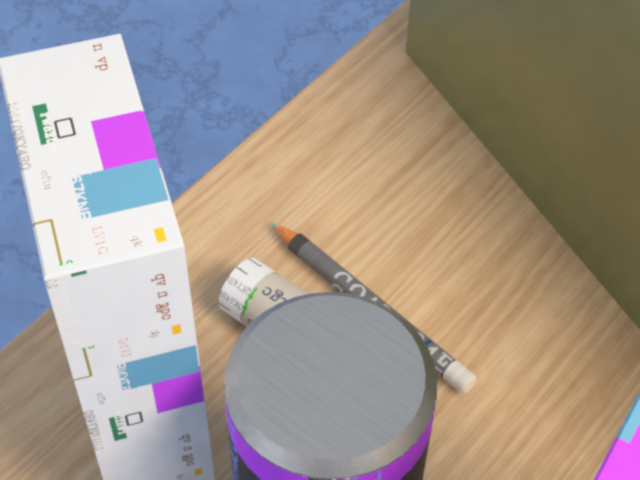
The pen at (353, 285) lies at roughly 54.1 centimetres from the camera.
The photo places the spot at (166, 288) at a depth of 36.1 centimetres.
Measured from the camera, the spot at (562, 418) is 51.4 centimetres away.
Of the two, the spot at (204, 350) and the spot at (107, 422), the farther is the spot at (204, 350).
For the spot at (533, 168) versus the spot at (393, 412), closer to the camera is the spot at (393, 412).
